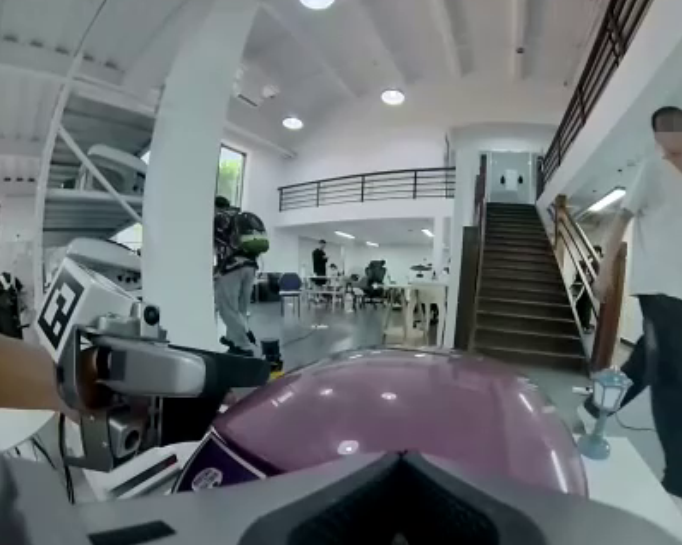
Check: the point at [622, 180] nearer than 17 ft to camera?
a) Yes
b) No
a
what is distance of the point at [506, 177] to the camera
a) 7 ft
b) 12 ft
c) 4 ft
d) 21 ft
d
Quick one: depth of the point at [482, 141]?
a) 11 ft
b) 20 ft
b
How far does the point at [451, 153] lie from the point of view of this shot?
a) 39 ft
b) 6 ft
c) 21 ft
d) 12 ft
c
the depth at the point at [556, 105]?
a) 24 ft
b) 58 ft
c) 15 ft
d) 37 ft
c
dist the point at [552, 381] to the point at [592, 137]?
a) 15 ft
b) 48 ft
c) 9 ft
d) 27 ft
c
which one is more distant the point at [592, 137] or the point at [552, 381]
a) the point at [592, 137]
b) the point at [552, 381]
a
